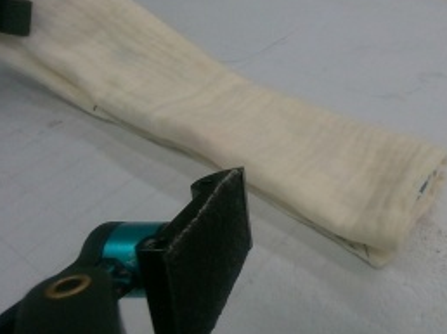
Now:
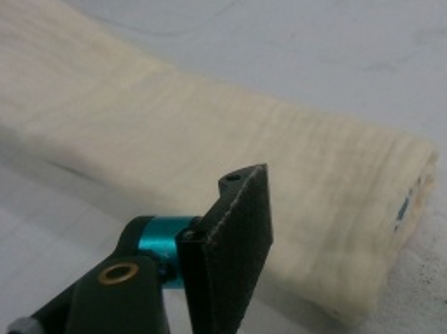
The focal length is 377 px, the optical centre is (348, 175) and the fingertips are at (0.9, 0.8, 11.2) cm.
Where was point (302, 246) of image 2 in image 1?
[349, 207]
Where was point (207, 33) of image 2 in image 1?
[257, 63]
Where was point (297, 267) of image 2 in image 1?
[347, 219]
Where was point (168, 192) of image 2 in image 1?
[257, 163]
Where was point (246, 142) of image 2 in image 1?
[309, 138]
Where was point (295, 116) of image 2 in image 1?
[346, 124]
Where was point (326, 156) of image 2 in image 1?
[368, 152]
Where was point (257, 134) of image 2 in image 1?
[317, 133]
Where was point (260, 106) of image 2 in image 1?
[320, 115]
